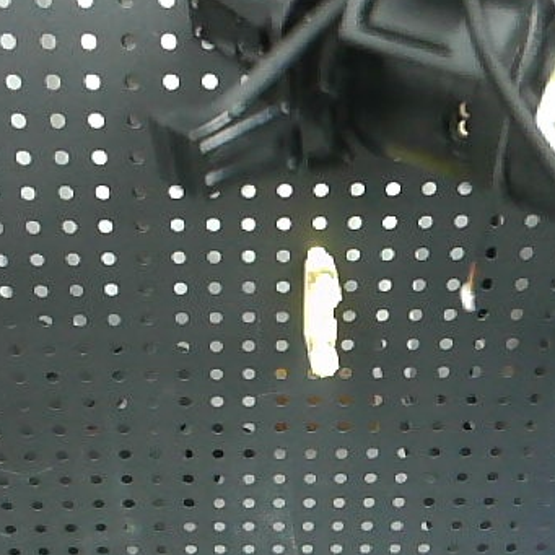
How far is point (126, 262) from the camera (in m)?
0.362
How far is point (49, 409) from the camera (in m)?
0.395
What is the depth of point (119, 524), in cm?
43.0
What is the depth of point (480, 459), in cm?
41.4
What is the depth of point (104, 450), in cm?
40.8
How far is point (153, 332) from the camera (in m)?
0.380
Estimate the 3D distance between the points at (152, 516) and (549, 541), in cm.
21.7
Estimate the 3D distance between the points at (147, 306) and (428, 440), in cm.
15.8
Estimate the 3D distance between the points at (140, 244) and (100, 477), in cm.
13.3
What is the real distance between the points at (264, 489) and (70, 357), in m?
0.123
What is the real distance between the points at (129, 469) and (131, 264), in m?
0.116
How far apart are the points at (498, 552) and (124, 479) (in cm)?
20.8
